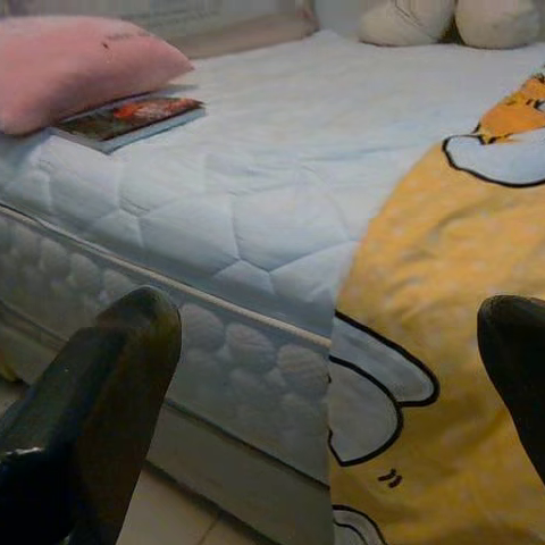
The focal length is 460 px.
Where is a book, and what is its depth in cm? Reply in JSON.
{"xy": [107, 127], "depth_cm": 69.4}
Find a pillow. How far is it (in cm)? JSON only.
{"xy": [488, 23], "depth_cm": 110.4}
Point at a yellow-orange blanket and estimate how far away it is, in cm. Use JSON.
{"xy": [536, 204], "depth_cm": 39.4}
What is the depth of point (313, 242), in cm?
43.5
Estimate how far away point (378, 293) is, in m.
0.38
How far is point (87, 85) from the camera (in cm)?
73.9
